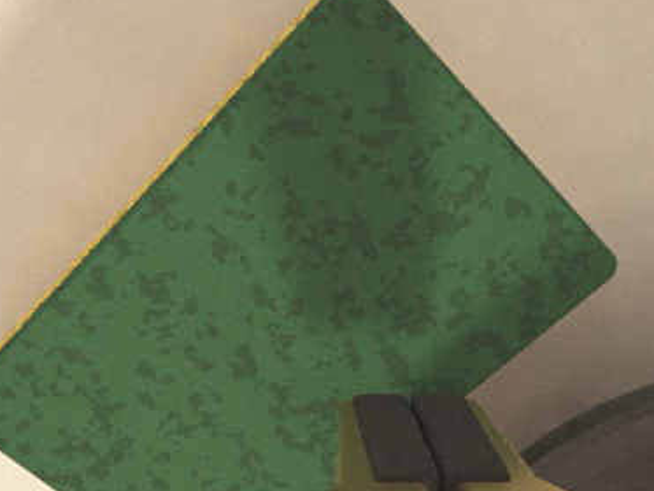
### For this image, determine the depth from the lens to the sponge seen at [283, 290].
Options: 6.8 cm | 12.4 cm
12.4 cm

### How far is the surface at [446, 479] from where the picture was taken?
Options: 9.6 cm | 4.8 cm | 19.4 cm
9.6 cm

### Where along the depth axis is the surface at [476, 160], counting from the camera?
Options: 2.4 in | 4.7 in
4.7 in

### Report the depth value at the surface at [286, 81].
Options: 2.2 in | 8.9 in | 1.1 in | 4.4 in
4.4 in

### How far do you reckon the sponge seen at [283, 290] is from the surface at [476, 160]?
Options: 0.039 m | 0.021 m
0.039 m

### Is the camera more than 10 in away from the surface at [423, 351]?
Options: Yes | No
No

